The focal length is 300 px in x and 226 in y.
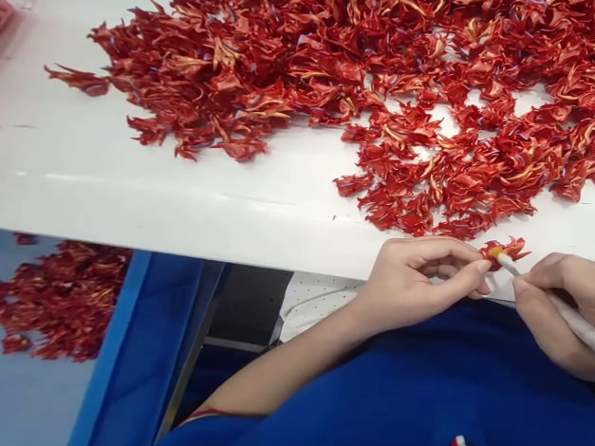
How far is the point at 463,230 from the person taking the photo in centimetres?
21.9

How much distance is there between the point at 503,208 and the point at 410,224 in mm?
79

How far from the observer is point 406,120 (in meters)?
0.247

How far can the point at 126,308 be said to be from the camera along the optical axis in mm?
504

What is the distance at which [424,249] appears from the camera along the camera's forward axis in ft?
0.634

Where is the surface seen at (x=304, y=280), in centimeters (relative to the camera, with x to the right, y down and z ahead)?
(1.3, 9.1, 40.5)

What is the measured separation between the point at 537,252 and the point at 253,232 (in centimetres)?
25.6

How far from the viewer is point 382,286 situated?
21.0cm

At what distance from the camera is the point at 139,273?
0.497m

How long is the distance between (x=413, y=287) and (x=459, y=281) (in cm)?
3.2

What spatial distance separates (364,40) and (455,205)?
0.225m

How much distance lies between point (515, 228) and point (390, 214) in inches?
4.48

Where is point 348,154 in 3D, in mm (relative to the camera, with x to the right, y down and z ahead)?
(43, -83, 279)

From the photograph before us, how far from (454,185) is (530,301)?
0.127 meters

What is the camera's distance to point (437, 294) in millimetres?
186

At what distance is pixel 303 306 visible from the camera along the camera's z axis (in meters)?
0.406

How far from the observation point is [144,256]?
0.493 metres

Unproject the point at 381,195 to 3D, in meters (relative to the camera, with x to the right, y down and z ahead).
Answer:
(0.067, -0.030, 0.250)
